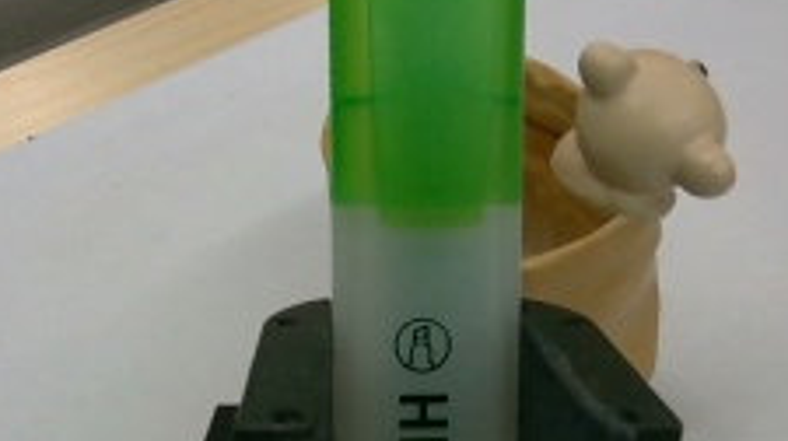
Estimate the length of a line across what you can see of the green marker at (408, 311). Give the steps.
True span ~ 2.1 cm
Edges: (337, 311), (516, 311)
Span in pixels = 516 - 337 = 179 px
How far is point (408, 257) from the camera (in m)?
0.086
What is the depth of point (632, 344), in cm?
17.9
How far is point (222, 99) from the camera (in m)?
0.321
